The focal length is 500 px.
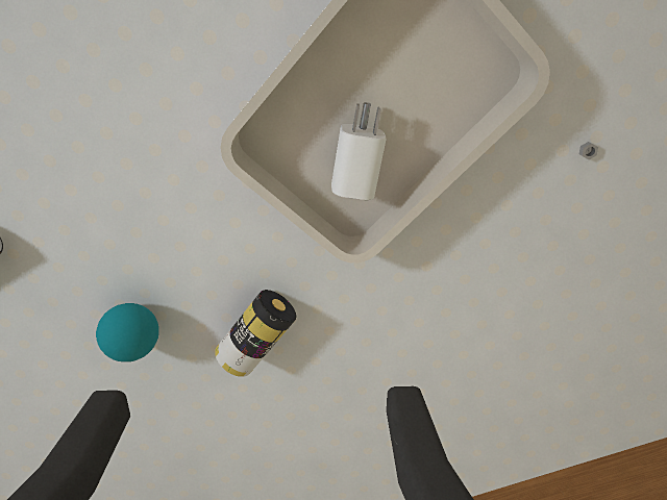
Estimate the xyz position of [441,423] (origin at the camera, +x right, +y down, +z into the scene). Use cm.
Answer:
(9.5, 15.3, 43.9)

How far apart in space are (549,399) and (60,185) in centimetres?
42.0

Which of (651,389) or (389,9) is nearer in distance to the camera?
(389,9)

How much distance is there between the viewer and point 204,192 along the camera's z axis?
0.341 metres

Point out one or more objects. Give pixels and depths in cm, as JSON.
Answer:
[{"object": "ball", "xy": [127, 332], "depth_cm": 34.5}, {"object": "nut", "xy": [591, 153], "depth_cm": 33.2}, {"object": "tray", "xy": [422, 93], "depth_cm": 31.2}, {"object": "charger", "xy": [359, 157], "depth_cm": 29.7}, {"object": "battery", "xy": [255, 333], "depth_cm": 35.4}]

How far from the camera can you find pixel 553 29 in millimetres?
300

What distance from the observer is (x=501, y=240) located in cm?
36.1

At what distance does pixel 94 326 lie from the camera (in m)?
0.388

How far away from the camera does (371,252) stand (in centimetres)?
32.8

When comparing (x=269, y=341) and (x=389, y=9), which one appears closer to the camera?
(x=389, y=9)

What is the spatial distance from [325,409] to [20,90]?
0.326 m

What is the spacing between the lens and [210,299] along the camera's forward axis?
37.9 cm

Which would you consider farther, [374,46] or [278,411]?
[278,411]

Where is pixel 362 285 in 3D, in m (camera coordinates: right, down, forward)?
(0.022, 0.027, 0.376)

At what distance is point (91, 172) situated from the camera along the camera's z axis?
334 mm

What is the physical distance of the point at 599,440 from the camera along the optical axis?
451 millimetres

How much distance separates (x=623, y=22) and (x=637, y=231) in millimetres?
145

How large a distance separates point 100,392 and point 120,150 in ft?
0.801
